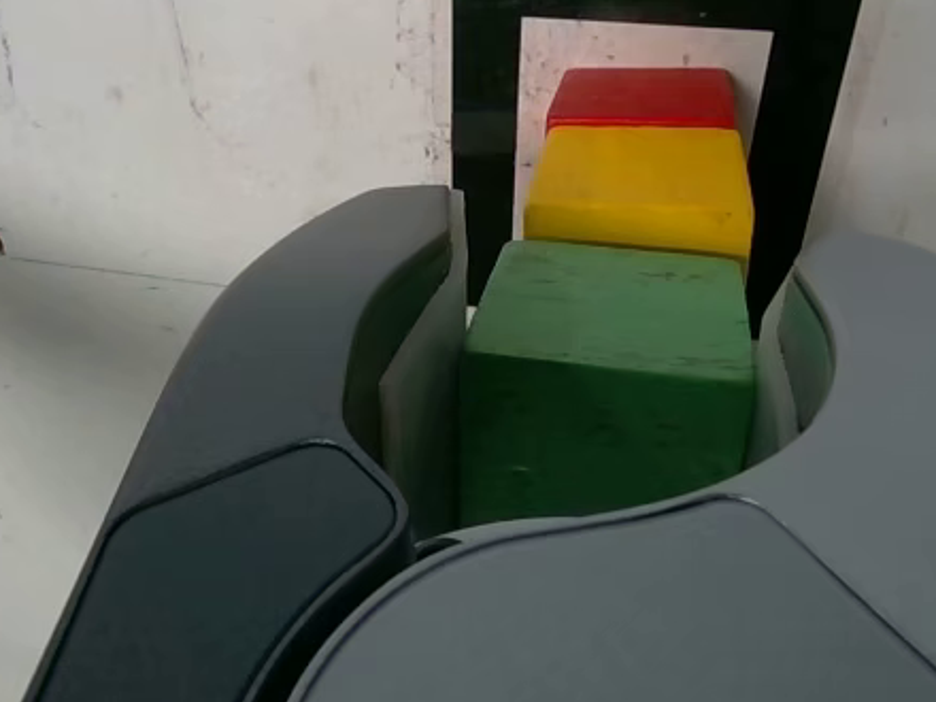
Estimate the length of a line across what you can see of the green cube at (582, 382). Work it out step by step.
True span ~ 3.8 cm
Endpoints: (462, 382), (751, 382)
Span in pixels = 751 - 462 = 289 px
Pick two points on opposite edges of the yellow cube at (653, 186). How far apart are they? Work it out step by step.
True span ~ 3.9 cm
Endpoints: (537, 173), (750, 198)
Span in pixels = sqrt((750 - 537)**2 + (198 - 173)**2) = 214 px
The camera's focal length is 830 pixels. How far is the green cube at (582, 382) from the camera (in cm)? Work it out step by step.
Distance = focal length * true span / span in pixels = 830 * 3.8 / 289 = 10.9 cm
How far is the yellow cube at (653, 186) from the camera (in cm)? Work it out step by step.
Distance = focal length * true span / span in pixels = 830 * 3.9 / 214 = 15.1 cm
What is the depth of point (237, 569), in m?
0.07
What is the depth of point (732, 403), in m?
0.11
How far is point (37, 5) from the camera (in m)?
0.24
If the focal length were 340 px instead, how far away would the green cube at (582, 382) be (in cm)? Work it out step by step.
Distance = focal length * true span / span in pixels = 340 * 3.8 / 289 = 4.5 cm
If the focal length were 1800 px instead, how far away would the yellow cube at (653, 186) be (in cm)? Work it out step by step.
Distance = focal length * true span / span in pixels = 1800 * 3.9 / 214 = 32.8 cm
